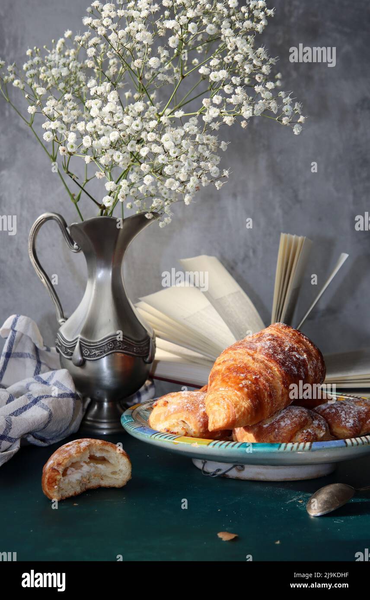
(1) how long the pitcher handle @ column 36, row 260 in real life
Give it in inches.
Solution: About 5.0 in
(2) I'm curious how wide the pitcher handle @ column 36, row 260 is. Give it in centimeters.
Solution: About 5.8 cm
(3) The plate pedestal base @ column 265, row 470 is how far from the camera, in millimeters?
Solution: About 795 mm
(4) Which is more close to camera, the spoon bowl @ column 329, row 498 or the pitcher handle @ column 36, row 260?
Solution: The spoon bowl
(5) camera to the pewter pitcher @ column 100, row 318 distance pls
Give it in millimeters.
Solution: About 926 mm
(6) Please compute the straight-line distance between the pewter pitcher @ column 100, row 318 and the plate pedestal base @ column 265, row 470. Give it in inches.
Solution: About 9.9 in
